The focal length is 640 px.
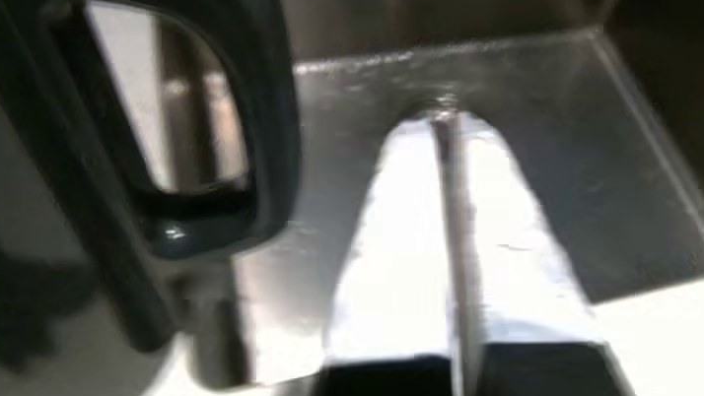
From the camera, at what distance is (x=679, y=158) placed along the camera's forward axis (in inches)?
24.25

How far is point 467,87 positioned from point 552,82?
0.309 ft

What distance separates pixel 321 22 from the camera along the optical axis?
62.6 centimetres

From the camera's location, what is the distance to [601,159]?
626 millimetres

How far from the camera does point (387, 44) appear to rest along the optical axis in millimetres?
668

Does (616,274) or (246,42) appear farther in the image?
(616,274)

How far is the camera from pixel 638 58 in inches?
25.58

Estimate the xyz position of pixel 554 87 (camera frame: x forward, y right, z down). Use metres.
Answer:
(0.671, 0.218, -0.120)

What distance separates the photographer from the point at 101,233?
0.709 feet

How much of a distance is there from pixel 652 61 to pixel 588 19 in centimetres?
9.5

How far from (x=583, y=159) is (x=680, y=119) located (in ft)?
0.333

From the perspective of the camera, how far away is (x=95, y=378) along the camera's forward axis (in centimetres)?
26.4

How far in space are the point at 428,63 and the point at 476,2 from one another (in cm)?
8.2

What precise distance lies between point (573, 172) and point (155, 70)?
1.334 feet

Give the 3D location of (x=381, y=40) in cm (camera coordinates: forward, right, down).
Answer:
(66.1, 3.1, -16.5)

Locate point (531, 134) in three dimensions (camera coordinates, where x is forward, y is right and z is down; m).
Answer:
(0.641, 0.184, -0.065)

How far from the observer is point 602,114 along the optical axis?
0.655 meters

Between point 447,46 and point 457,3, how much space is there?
0.058m

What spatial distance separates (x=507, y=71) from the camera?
2.221 ft
